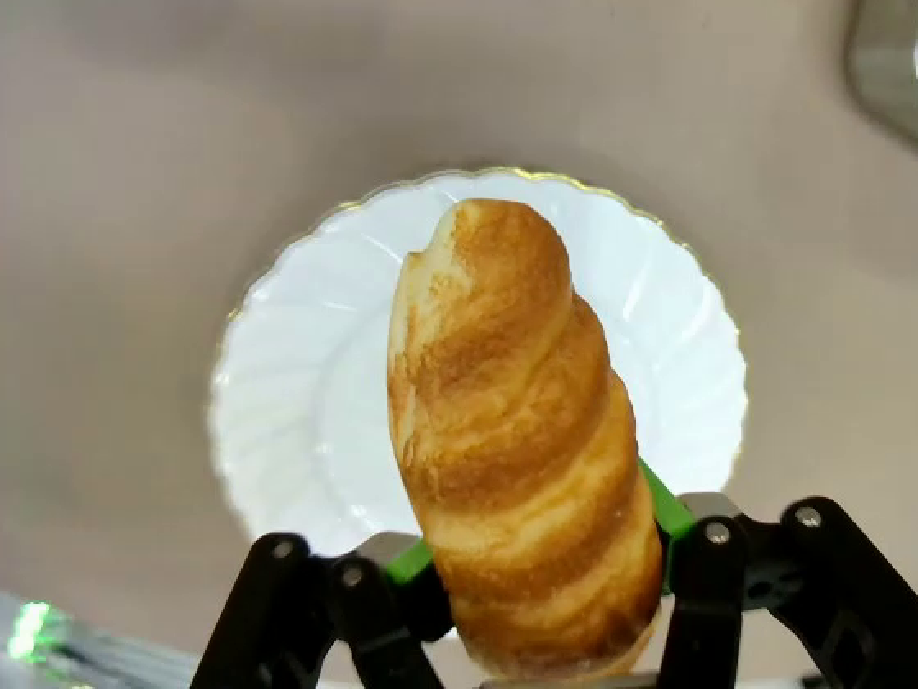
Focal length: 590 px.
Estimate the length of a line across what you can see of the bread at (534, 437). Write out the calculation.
Physical size ≈ 4.4 cm
Endpoints: (400, 472), (632, 413)
Size in the image = √((632 - 400)² + (472 - 413)²) = 239 px
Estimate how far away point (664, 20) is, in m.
0.20
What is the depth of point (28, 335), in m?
0.20
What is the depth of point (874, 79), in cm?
19.9
